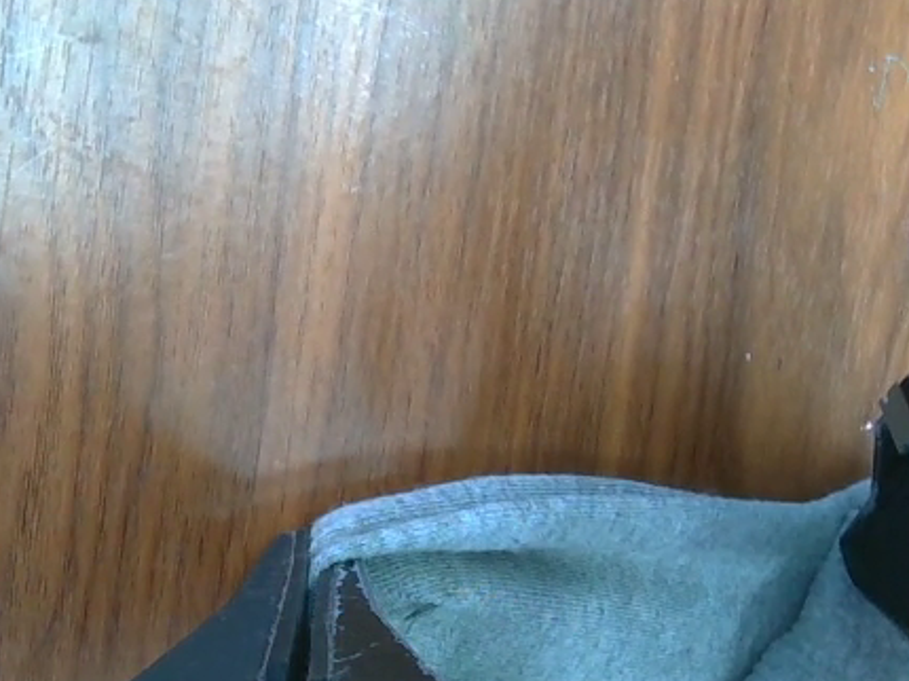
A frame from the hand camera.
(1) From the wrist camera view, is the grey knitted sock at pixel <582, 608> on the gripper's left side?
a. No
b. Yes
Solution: a. No
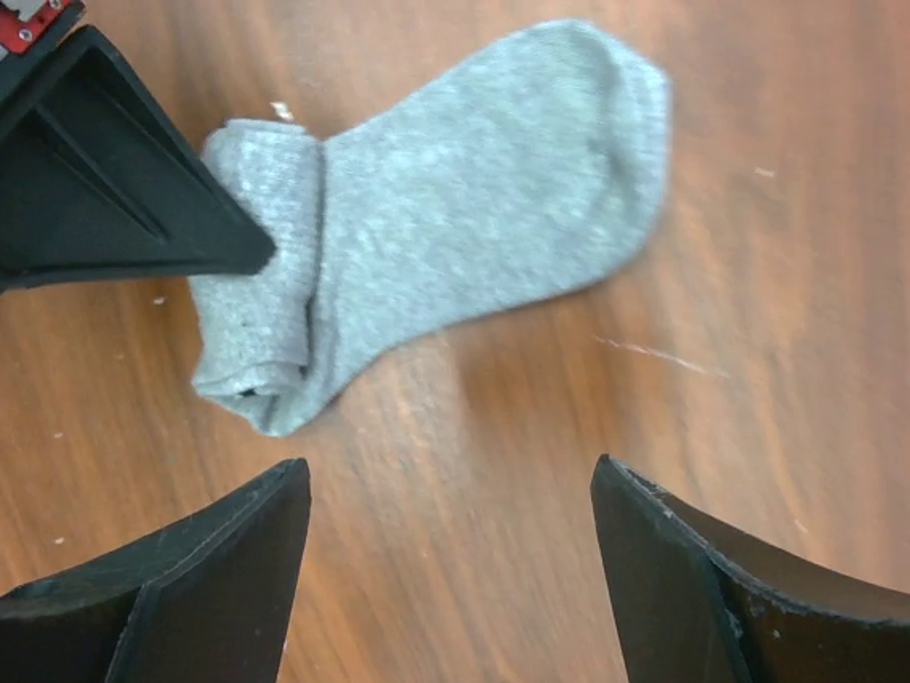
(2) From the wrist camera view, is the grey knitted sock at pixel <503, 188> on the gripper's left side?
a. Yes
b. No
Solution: b. No
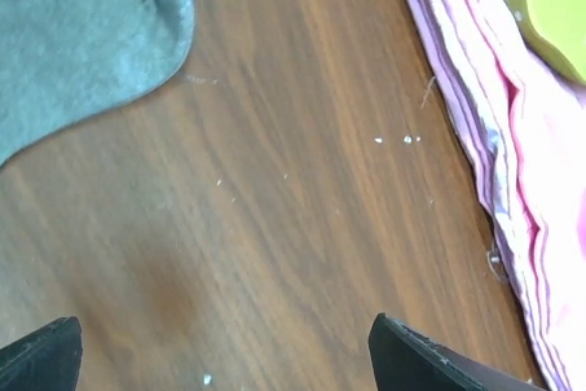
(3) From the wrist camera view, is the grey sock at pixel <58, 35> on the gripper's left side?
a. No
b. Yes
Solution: b. Yes
